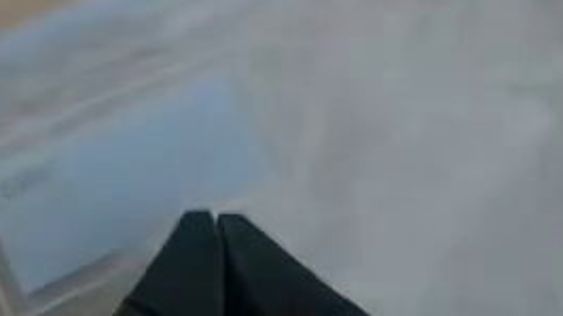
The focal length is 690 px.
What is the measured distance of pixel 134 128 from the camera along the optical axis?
0.383 feet

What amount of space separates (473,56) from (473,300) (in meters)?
0.045

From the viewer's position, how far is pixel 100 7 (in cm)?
11.8

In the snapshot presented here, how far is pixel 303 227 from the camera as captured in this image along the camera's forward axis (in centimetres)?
12.1

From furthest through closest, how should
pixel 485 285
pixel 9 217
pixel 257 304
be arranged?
pixel 485 285, pixel 9 217, pixel 257 304

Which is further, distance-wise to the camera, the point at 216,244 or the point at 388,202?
the point at 388,202

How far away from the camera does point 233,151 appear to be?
0.396ft

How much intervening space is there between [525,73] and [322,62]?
0.131ft

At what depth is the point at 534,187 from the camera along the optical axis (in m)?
0.135

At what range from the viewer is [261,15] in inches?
5.04

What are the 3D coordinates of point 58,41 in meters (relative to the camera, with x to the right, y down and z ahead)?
(-0.039, -0.020, 0.115)

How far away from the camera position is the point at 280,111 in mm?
125

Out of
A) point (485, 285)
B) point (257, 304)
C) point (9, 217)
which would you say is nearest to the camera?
point (257, 304)

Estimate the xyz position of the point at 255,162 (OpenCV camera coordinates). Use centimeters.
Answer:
(-0.5, 0.1, 12.1)

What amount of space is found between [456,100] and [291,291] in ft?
0.225

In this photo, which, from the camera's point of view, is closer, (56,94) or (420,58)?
(56,94)

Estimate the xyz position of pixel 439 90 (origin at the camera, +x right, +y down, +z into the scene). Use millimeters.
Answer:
(28, -13, 134)

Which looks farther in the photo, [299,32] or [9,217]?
[299,32]

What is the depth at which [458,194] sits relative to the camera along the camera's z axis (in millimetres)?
130

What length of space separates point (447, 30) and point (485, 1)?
11 millimetres

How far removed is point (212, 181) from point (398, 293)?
1.44 inches

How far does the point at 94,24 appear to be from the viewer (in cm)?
11.7

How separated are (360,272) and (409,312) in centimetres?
1.0
